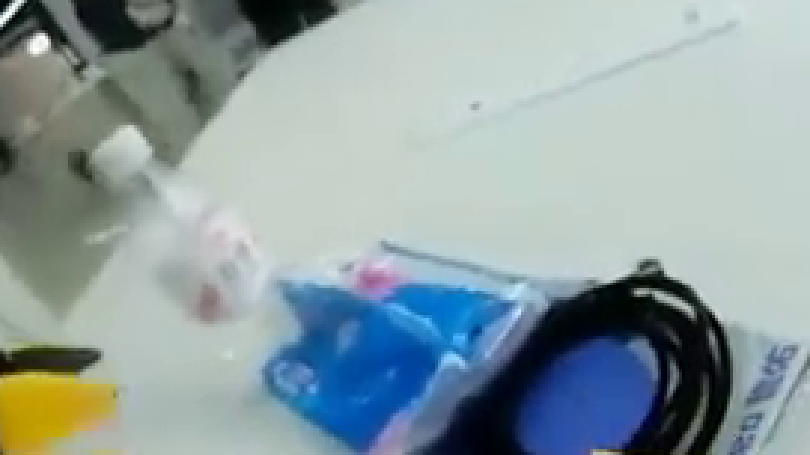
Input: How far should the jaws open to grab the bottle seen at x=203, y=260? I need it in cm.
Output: Probably around 4.9 cm.
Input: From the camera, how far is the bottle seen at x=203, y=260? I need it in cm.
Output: 32.5 cm.
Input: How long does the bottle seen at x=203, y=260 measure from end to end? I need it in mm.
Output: Maybe 122 mm.
